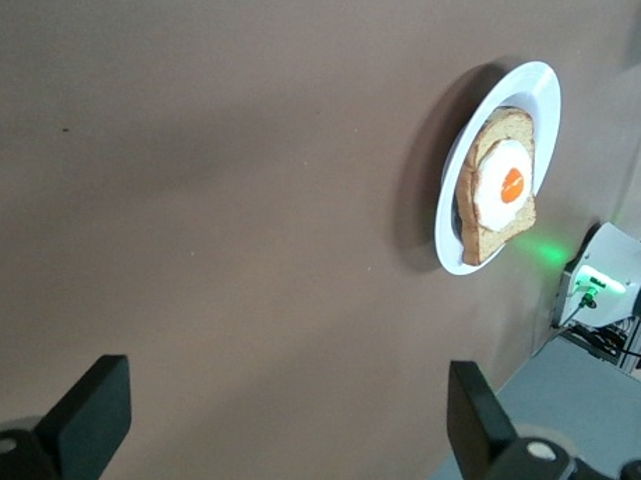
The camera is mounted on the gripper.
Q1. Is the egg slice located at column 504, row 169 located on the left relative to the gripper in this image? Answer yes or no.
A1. No

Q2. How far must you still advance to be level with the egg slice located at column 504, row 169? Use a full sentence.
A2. The forward distance from the fingertips along the gripper's axis to the egg slice located at column 504, row 169 is 355 mm.

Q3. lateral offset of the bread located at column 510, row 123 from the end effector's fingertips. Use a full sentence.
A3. For the fingers to line up with the bread located at column 510, row 123, the hand should shift 188 mm to the right.

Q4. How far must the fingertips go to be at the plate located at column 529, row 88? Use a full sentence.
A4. The Euclidean distance from the gripper fingertips to the plate located at column 529, row 88 is 434 mm.

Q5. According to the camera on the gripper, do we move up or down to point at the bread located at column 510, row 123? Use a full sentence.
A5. Going by the hand-eye camera, the hand must shift toward the bread located at column 510, row 123 up.

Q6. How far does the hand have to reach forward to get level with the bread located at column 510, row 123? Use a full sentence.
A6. The remaining forward travel before the fingers are even with the bread located at column 510, row 123 is 363 mm.

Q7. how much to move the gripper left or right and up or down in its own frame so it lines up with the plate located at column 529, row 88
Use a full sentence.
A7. In the gripper frame, pointing the fingers straight at the plate located at column 529, row 88 calls for a shift of 205 mm to the right and 124 mm up.

